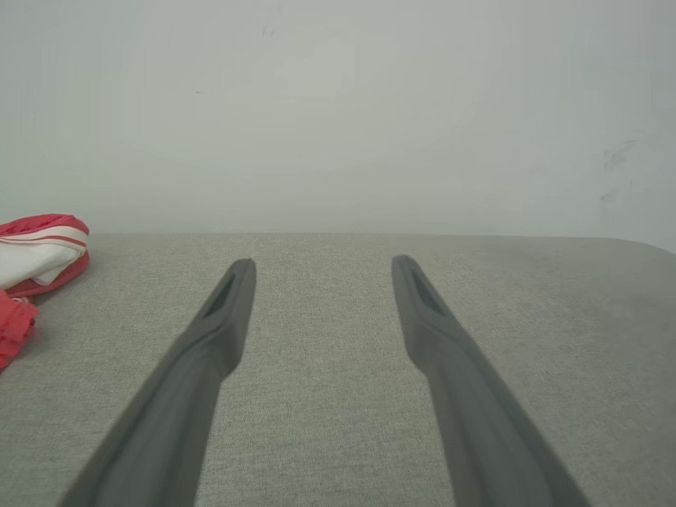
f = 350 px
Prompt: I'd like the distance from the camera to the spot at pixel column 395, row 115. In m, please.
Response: Approximately 0.588 m

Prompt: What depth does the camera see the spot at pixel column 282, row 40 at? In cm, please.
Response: Approximately 50.6 cm

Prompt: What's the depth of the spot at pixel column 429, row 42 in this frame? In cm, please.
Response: Approximately 54.3 cm

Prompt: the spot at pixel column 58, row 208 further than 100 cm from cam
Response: No

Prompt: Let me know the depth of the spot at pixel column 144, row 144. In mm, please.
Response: Approximately 541 mm

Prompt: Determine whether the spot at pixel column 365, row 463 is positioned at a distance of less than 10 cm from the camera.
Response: No

